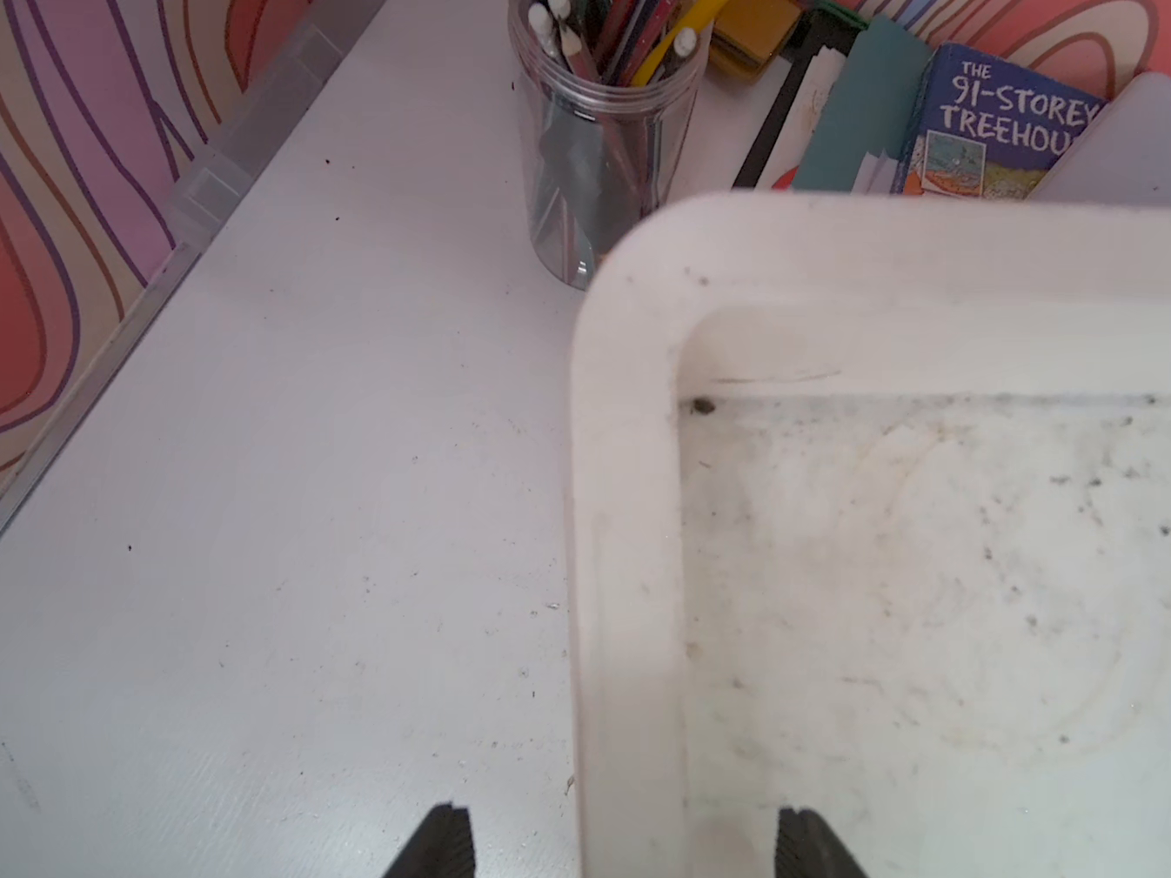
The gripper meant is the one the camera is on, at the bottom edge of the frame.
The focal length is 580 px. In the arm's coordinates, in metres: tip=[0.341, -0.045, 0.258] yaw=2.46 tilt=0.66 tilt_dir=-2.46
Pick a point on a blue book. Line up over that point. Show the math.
Blue book: at (998, 127)
Where the gripper would land: (643, 843)
Gap right in the image ~ 0.252 m
Gap up in the image ~ 0.318 m
Image right, in the arm's axes = (cos(yaw), sin(yaw)) = (cos(2.46), sin(2.46)) = (-0.777, 0.630)
Image up, in the arm's axes = (-sin(yaw), cos(yaw)) = (-0.630, -0.777)
Move = gap right * image right + gap up * image up = 0.252 * (-0.777, 0.630) + 0.318 * (-0.630, -0.777) = (-0.396, -0.088) m
Target = tip + move = (0.341, -0.045) + (-0.396, -0.088) = (-0.055, -0.133) m
Distance to move = sqrt((-0.396)**2 + (-0.088)**2) = 0.406 m
Lined up to begin with (within 0.02 m)? 0.406 >= 0.02, so no
